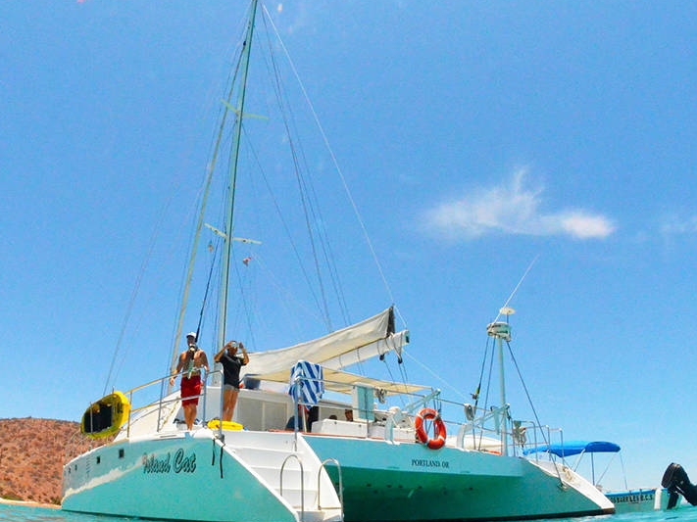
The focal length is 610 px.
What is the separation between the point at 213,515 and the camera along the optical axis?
22.9 feet

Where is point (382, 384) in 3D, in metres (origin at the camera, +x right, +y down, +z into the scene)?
(0.77, 2.82, 13.88)

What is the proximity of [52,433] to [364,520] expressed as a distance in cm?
3259

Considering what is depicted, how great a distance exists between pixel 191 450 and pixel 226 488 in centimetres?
77

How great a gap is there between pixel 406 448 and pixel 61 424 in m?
37.3

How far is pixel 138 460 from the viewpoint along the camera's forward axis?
27.5 ft

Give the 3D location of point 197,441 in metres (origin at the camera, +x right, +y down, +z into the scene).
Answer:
(-1.80, 2.16, 7.21)

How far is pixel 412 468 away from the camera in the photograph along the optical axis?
28.7 feet

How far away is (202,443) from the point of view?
715 centimetres

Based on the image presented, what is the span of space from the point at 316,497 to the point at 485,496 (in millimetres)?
5010

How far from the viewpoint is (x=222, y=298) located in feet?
42.5

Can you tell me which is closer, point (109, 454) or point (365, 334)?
point (109, 454)

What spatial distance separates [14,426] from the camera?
122 feet

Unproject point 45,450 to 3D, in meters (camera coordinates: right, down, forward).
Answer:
(-17.70, 11.14, 35.02)

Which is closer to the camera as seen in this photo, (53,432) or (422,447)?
(422,447)

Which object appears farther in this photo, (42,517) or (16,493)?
(16,493)

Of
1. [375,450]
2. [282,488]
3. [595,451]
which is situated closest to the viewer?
[282,488]

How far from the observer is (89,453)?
10382 mm

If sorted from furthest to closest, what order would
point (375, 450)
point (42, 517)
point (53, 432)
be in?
1. point (53, 432)
2. point (42, 517)
3. point (375, 450)

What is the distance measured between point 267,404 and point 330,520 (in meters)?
4.65

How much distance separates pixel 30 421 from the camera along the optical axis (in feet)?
126

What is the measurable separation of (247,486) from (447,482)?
14.3ft

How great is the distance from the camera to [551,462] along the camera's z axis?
11.3m
